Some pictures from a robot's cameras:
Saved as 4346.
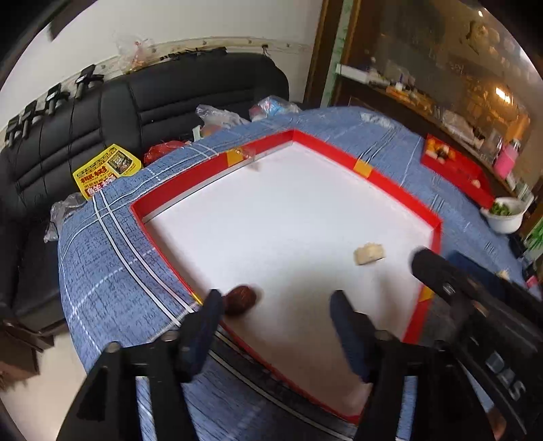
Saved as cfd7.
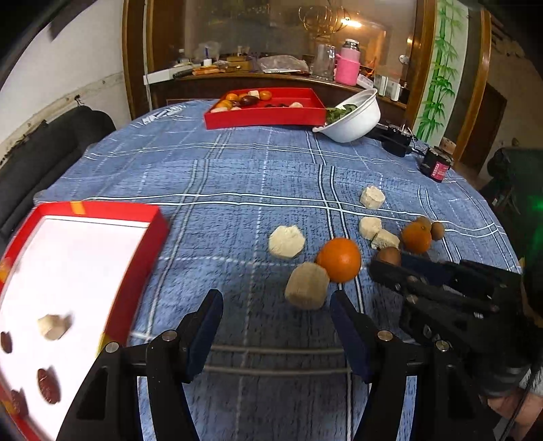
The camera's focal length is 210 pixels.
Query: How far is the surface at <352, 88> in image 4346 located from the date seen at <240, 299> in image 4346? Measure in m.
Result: 1.186 m
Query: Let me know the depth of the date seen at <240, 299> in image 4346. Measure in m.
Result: 0.136 m
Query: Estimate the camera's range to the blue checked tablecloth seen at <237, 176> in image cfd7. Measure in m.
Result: 0.237 m
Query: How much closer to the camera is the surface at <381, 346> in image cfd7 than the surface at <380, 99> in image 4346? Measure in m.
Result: 0.661 m
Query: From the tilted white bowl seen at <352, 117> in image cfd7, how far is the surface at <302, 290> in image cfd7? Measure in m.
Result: 0.280 m
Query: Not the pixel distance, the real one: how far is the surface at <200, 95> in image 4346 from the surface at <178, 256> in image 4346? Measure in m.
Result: 1.010 m
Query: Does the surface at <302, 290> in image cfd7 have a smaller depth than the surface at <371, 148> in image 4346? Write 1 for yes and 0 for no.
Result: 1
